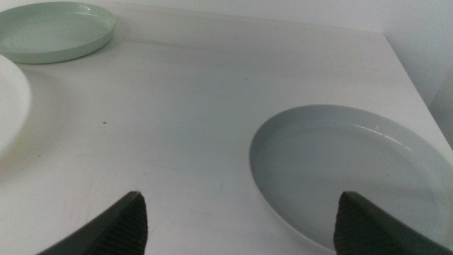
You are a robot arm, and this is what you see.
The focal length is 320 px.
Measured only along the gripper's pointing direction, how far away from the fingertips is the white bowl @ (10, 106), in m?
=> approx. 0.233 m
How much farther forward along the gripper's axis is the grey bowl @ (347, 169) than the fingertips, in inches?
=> approx. 6.8 in
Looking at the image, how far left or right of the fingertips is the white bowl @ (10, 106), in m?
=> 0.241 m left
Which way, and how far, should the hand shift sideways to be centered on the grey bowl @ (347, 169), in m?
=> 0.107 m right
